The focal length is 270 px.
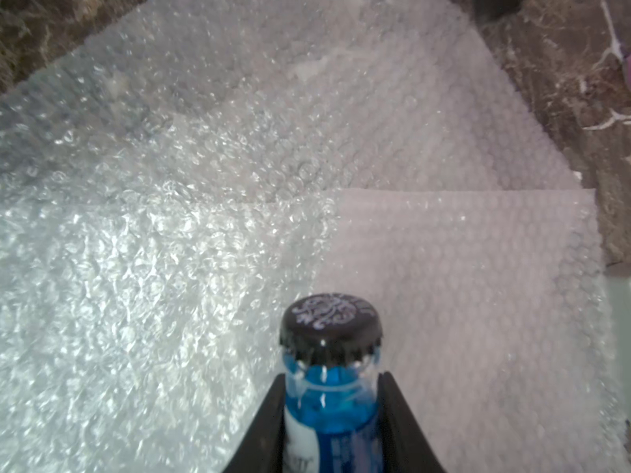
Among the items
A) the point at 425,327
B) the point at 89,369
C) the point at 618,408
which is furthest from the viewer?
the point at 618,408

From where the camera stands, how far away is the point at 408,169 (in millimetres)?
182

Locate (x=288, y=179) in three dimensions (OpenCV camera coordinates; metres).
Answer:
(-0.016, -0.033, 0.166)

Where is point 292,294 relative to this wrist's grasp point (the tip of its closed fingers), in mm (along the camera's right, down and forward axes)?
(-19, -19, 64)

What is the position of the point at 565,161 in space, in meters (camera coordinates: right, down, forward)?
(0.213, -0.060, 0.213)

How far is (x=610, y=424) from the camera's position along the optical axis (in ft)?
0.629

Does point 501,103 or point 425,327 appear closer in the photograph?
point 425,327

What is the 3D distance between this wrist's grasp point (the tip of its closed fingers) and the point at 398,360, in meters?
0.089

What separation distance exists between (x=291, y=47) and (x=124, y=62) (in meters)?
0.097

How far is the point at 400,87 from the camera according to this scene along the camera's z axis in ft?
0.617

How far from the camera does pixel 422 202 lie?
7.14 inches

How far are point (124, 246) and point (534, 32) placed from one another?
0.350m

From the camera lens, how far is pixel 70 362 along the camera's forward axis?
13.6cm

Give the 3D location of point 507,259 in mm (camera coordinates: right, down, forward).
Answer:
(144, 16, 189)

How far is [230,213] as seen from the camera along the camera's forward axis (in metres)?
0.157

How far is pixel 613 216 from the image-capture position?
0.217 m

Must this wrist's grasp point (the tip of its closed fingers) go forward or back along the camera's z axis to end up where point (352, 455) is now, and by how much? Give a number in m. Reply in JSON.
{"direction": "back", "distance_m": 0.027}

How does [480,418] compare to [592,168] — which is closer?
[480,418]

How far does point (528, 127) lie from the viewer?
0.208 metres

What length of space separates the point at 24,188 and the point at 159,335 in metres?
0.095

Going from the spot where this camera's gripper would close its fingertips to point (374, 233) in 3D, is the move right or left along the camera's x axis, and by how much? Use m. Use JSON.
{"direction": "right", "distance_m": 0.033}

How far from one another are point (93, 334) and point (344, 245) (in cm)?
13.9

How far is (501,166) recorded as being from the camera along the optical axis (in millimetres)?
198

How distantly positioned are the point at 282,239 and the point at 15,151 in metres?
0.138

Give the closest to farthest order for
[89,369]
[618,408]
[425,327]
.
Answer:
1. [89,369]
2. [425,327]
3. [618,408]

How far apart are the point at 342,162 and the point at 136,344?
0.149 m

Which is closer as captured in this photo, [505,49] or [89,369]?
[89,369]
